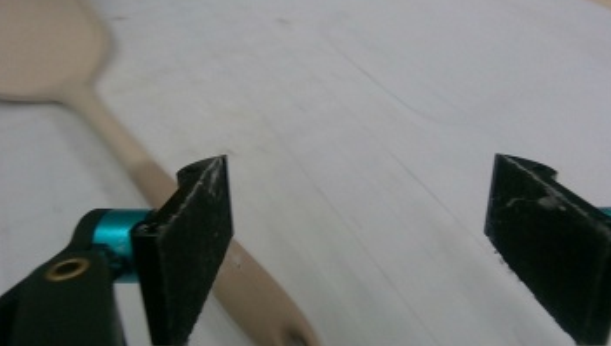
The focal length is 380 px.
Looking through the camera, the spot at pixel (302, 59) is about 271 mm away.
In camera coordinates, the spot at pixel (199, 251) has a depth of 83 mm.
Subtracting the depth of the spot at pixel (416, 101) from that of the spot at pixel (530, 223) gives -155 mm.
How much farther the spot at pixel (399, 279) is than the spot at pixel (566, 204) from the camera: 93 mm.
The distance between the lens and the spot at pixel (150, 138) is 226 mm.
